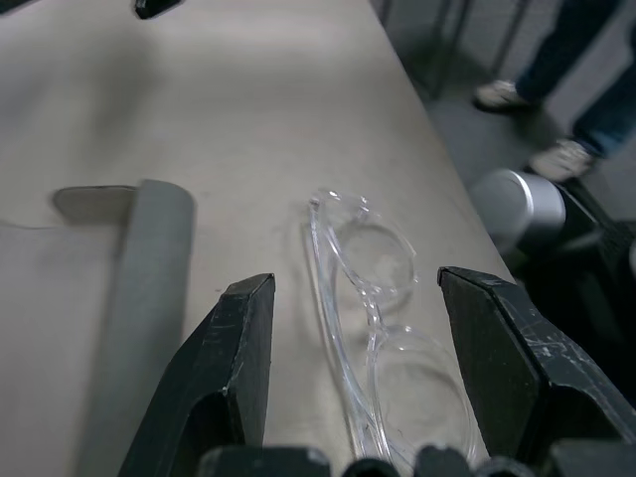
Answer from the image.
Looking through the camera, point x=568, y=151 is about 103.1 centimetres away.
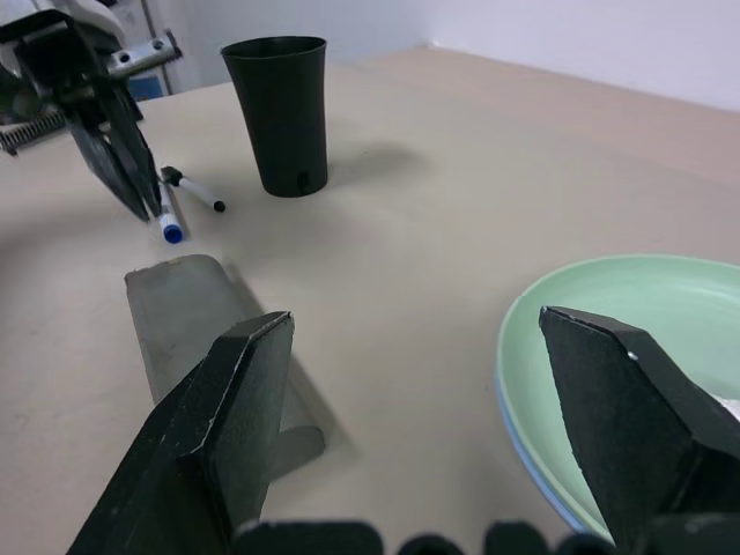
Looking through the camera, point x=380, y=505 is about 17.1 centimetres away.
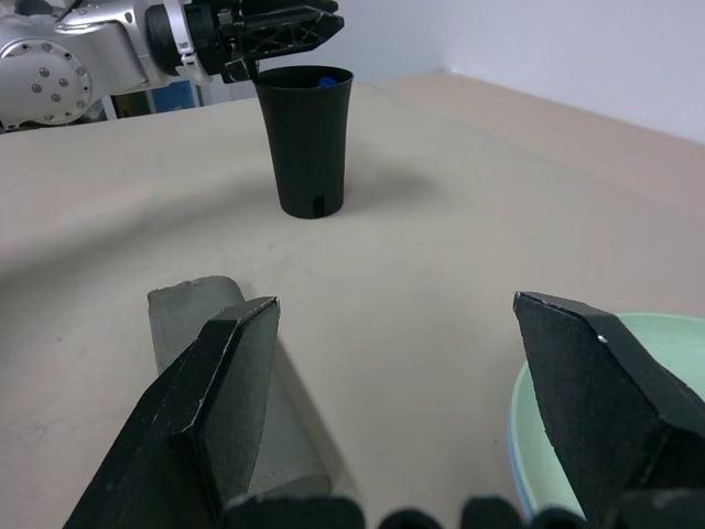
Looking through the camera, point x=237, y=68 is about 30.0 centimetres away.
